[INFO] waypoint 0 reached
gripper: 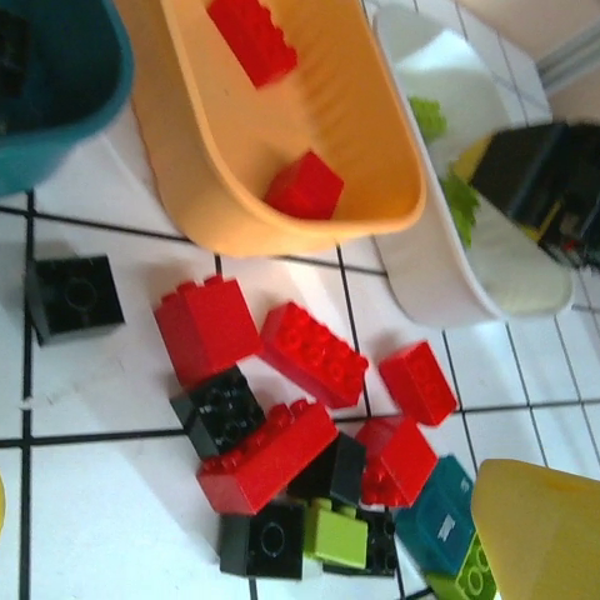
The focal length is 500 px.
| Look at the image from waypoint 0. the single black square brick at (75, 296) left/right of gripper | Left |
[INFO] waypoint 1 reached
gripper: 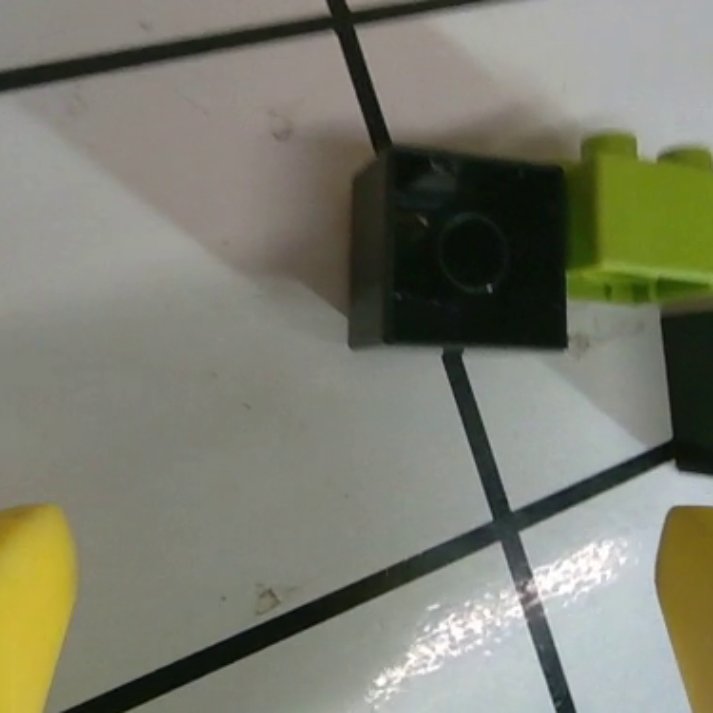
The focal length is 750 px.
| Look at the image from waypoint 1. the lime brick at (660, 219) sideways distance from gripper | Right by 48 mm |
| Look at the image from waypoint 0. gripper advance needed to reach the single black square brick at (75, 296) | 111 mm |
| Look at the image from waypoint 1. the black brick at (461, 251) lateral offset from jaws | Right by 16 mm |
